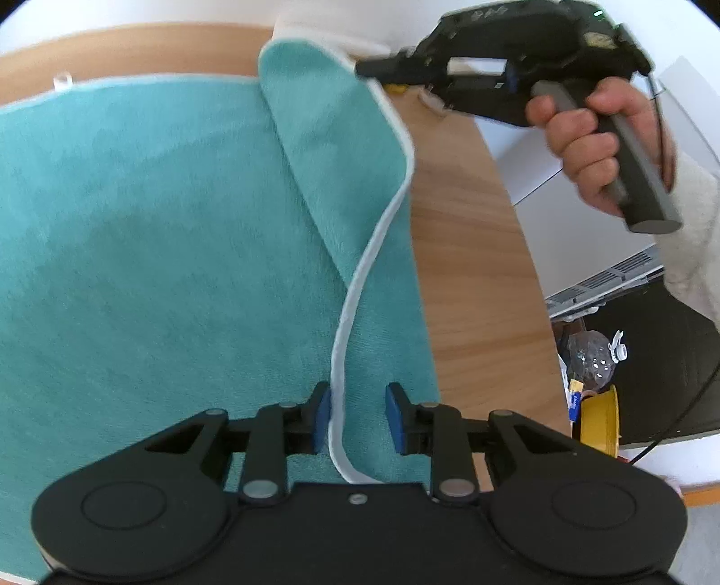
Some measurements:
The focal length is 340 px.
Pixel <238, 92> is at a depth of 0.206m.
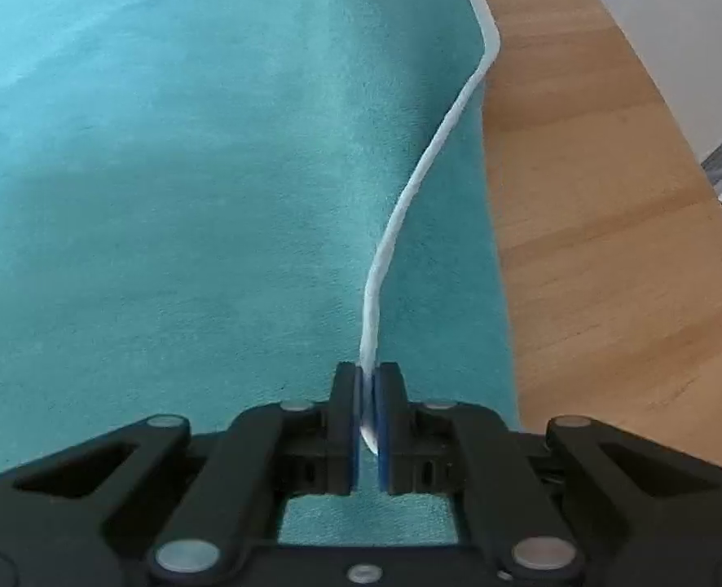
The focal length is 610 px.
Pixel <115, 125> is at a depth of 0.220m.
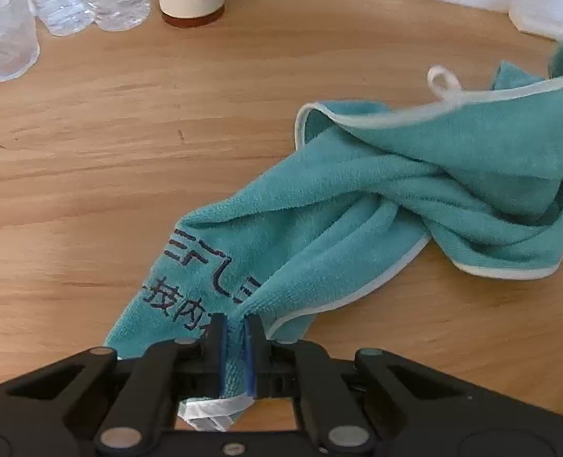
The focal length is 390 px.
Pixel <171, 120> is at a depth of 0.293m.
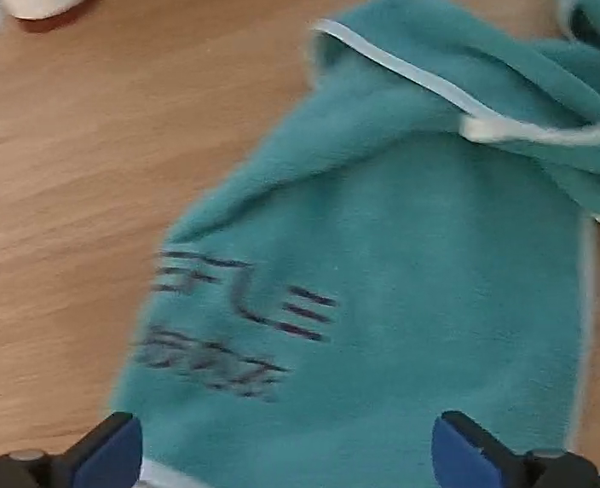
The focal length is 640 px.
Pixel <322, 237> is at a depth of 0.237m.
